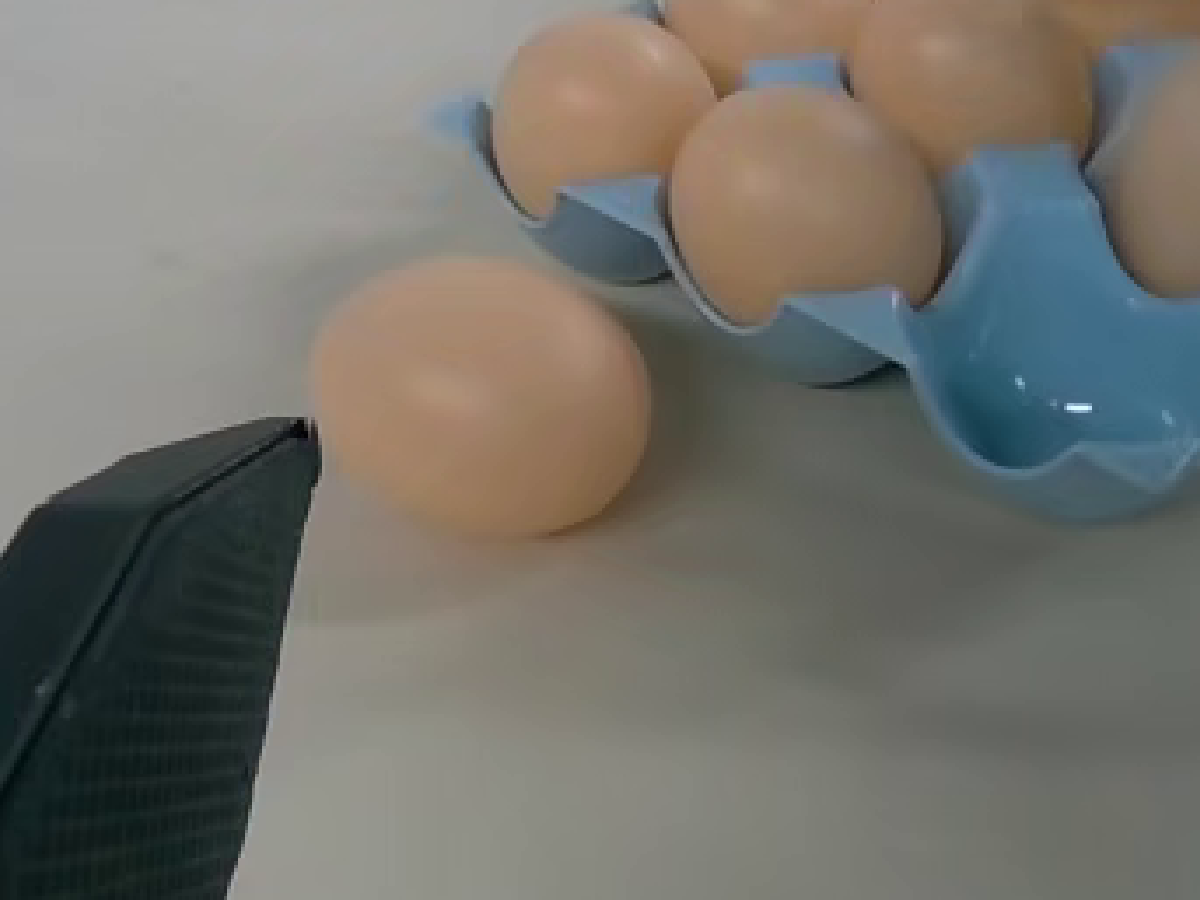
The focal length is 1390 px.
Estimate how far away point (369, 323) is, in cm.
19.6
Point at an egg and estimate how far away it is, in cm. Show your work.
Position in the image: (799, 197)
Edge pixels: (669, 218), (932, 182)
Apparent size = sqrt((932 - 669)**2 + (218 - 182)**2) = 265 px
Real size ~ 4.0 cm
Distance = focal length * real size / apparent size = 1390 * 4.0 / 265 = 21.0 cm
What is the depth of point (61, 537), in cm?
7.4
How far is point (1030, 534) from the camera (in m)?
0.21
